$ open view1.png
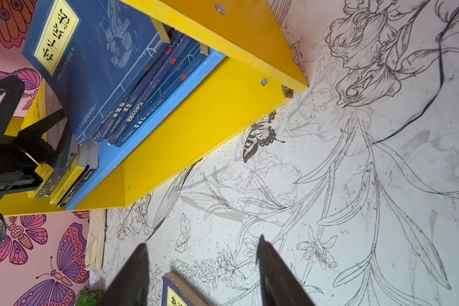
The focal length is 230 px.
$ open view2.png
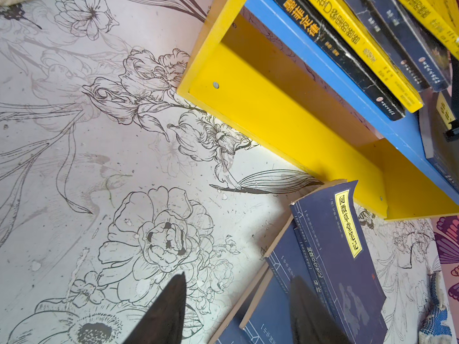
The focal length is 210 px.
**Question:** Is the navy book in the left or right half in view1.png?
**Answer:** left

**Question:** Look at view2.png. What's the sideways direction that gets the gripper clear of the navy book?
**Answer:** left

